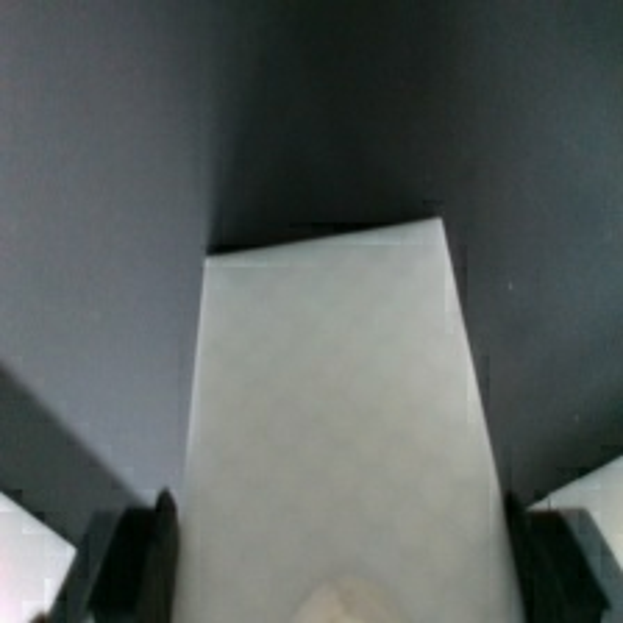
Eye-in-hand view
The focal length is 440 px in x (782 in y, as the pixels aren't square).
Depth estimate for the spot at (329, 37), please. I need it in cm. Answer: 8.7
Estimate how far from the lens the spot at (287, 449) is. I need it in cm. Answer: 7.8
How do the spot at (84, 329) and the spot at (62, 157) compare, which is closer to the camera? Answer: spot at (62, 157)
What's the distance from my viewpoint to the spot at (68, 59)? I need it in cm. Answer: 8.6
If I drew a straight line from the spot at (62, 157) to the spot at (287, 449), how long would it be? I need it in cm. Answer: 6.1
